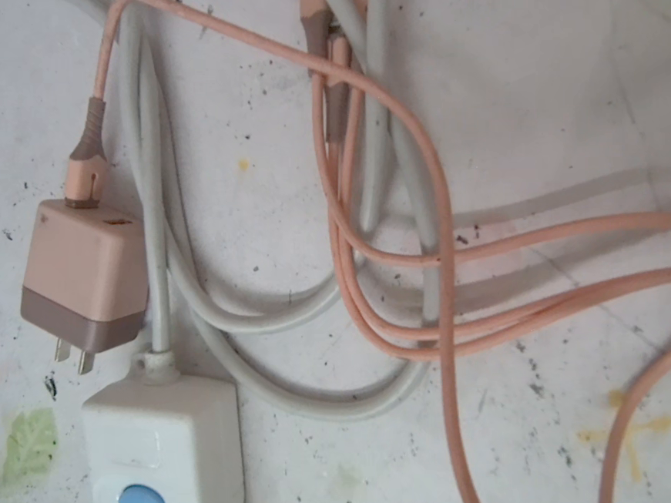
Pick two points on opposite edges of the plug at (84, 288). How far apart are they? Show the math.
Real size ≈ 4.6 cm
Edges: (24, 277), (146, 300)
Apparent size = sqrt((146 - 24)^2 + (300 - 277)^2) = 124 px
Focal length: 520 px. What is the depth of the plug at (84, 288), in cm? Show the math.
Distance from the camera = focal length * real size / apparent size = 520 * 4.6 / 124 = 19.3 cm
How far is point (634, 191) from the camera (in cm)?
14.8
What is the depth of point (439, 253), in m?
0.159
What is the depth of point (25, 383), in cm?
24.3
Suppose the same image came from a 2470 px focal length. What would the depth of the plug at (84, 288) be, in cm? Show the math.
Distance from the camera = focal length * real size / apparent size = 2470 * 4.6 / 124 = 91.6 cm
